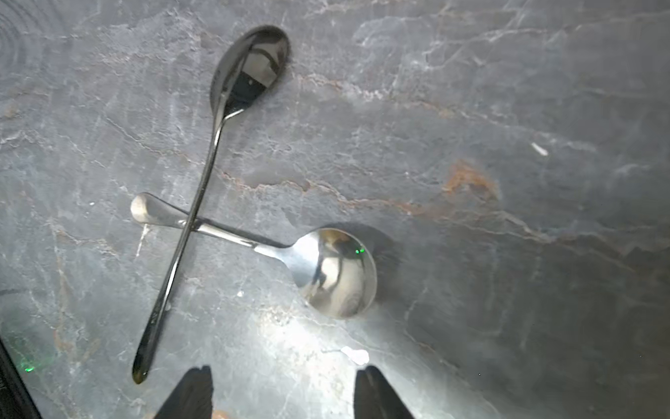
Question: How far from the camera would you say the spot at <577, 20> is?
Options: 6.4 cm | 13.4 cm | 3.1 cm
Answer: 13.4 cm

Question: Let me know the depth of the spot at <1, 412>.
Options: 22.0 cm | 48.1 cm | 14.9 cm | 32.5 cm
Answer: 22.0 cm

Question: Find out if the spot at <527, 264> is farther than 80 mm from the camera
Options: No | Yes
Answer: Yes

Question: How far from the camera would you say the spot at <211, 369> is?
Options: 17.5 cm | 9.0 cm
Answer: 17.5 cm

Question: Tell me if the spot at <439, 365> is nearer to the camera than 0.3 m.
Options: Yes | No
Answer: Yes

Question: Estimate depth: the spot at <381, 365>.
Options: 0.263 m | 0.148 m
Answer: 0.148 m

